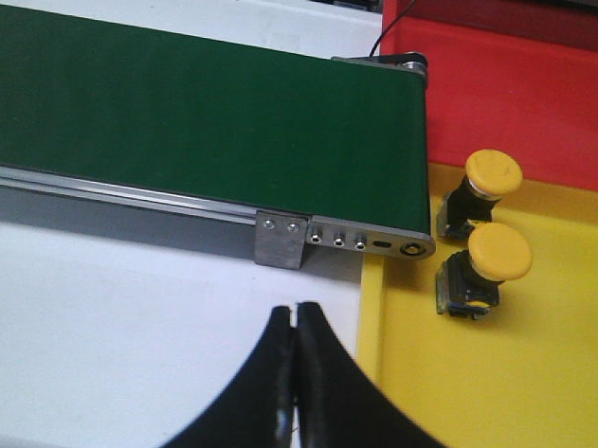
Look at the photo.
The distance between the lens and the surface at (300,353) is 9cm.
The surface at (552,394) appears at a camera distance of 31cm.
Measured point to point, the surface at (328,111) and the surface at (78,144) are 17cm apart.
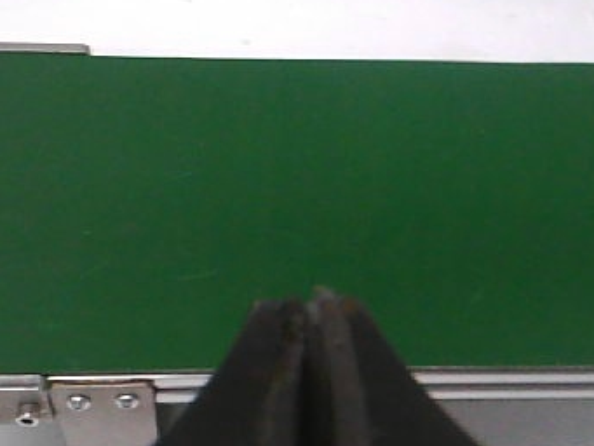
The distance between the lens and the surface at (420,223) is 33cm.
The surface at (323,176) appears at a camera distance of 34cm.
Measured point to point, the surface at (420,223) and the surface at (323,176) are 4cm apart.
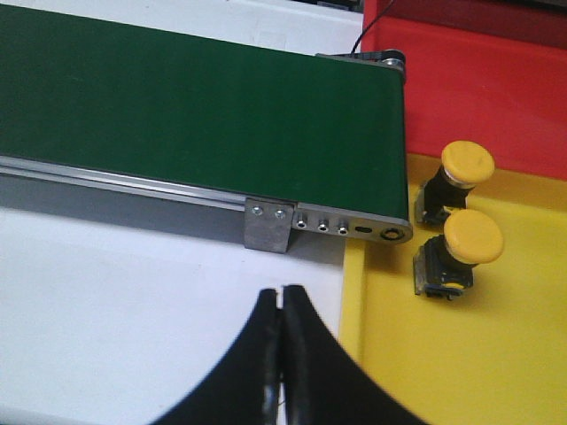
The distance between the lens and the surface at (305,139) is 32cm.
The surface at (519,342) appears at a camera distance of 32cm.
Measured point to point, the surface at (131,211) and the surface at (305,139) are 15cm apart.
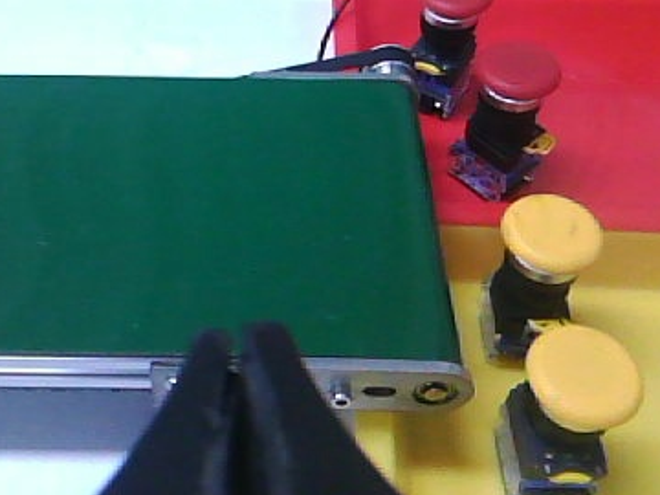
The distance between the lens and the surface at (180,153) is 38cm.
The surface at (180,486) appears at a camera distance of 8cm.
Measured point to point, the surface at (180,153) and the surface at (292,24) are 20cm apart.
